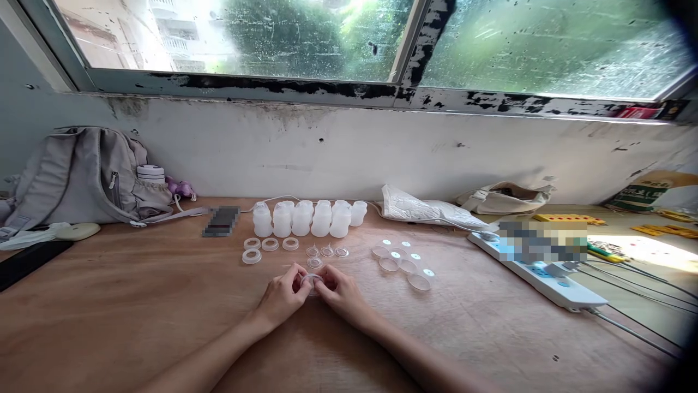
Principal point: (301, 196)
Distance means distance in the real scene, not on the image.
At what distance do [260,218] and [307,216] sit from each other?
0.410 feet

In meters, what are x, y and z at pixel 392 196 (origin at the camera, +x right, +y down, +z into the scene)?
(0.305, -0.002, 0.578)

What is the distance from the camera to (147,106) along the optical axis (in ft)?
1.577

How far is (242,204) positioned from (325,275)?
1.430 feet

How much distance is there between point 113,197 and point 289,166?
53.9 cm

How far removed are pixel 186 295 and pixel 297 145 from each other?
0.565 m

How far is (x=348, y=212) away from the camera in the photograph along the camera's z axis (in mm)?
449

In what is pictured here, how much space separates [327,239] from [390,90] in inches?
23.40

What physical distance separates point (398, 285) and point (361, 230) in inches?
7.94

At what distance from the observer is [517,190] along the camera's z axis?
0.690 meters

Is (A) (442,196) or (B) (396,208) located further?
(A) (442,196)

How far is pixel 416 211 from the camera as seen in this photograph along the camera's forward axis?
1.773 ft

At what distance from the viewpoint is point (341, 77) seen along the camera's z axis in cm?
48.6

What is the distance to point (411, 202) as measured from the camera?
1.830 feet

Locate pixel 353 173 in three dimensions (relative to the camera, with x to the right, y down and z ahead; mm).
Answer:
(192, -117, 642)

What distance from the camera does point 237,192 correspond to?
27.63 inches

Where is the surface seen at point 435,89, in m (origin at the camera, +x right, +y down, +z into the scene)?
(0.417, -0.443, 0.540)

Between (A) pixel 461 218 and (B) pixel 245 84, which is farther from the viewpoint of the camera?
(A) pixel 461 218

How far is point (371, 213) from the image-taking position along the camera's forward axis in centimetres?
61.3

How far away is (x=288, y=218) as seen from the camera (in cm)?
45.8

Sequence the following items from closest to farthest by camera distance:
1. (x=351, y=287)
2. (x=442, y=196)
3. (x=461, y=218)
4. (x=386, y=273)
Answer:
(x=351, y=287)
(x=386, y=273)
(x=461, y=218)
(x=442, y=196)

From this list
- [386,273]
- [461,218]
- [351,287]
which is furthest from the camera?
[461,218]

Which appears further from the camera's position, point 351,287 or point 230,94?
point 230,94
